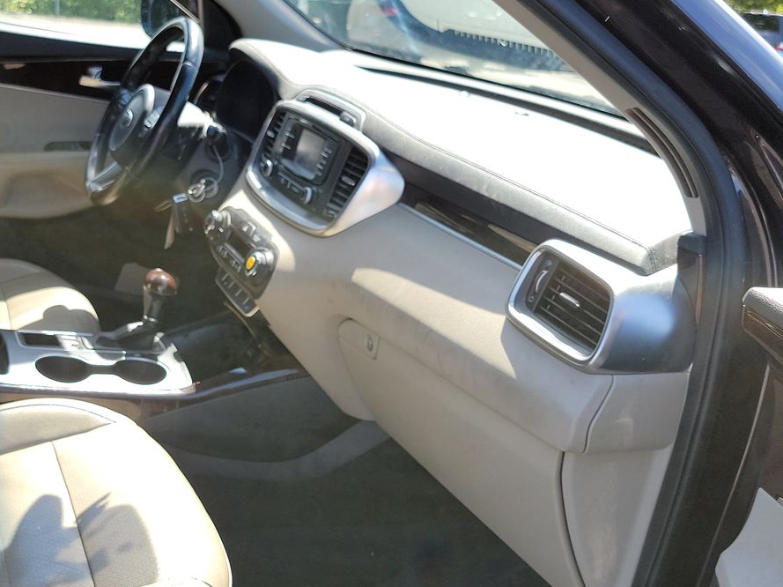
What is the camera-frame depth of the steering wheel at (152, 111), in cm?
173.9
